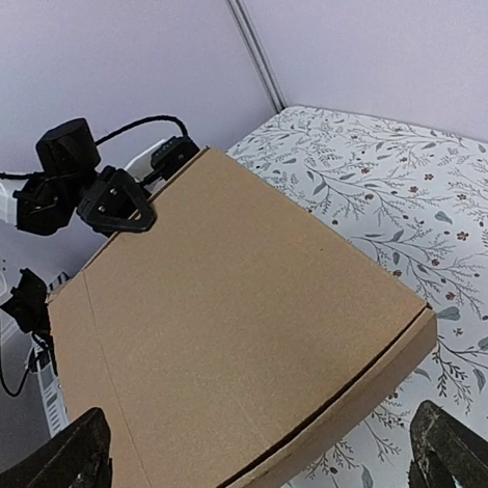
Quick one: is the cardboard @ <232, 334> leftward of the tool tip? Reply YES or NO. YES
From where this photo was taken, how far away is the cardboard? 0.205 metres
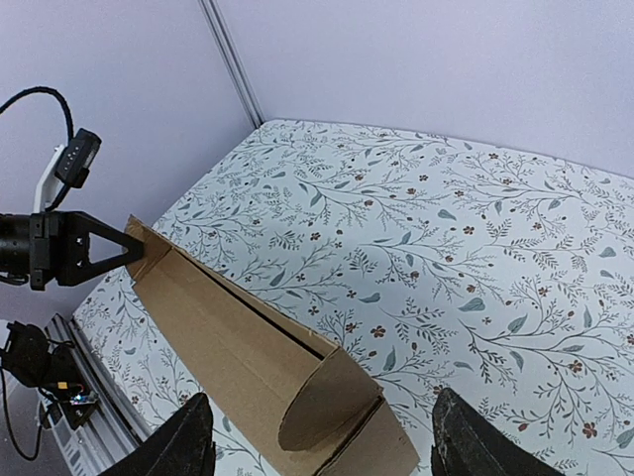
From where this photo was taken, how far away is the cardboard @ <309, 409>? 0.123 metres
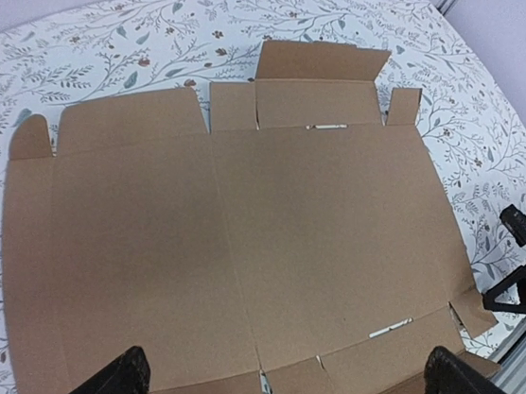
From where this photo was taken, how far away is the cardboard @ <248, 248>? 0.316 metres
